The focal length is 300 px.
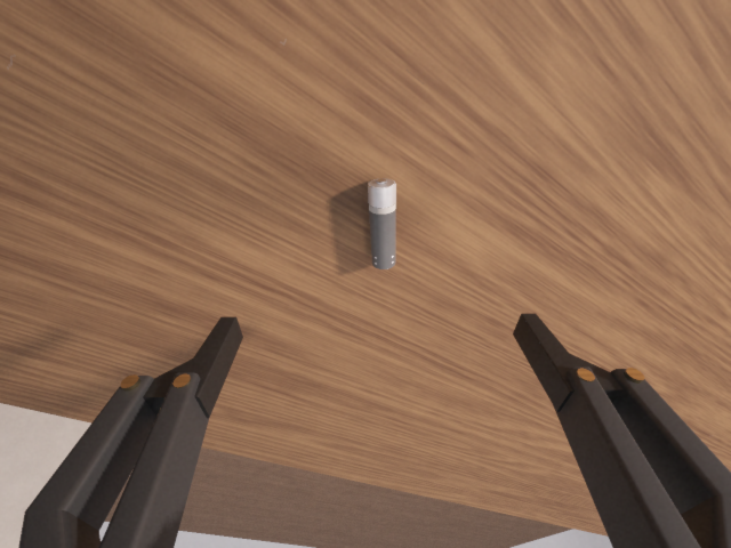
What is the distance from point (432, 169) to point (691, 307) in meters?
0.231

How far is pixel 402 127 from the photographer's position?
144 millimetres

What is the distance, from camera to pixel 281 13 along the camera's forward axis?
0.389ft

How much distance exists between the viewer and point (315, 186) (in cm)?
16.1

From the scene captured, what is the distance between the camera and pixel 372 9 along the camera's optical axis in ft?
0.389

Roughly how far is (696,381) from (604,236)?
227 millimetres

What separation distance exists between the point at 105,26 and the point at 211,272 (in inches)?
4.80

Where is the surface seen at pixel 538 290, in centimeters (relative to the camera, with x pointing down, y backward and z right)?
(1.2, -20.9, 12.0)

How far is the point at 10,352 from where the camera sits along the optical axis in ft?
0.768

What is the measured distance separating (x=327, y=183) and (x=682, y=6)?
6.44 inches

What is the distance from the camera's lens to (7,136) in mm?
143

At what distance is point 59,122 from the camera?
140 mm

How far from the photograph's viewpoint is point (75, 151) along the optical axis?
14.7 centimetres

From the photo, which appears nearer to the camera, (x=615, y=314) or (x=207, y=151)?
(x=207, y=151)

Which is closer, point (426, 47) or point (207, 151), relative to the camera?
point (426, 47)

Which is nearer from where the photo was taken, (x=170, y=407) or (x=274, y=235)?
(x=170, y=407)

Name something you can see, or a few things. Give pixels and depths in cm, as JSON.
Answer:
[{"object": "battery", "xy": [382, 222], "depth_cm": 15.9}]

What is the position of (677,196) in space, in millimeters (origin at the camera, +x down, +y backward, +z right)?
(-43, -169, 176)
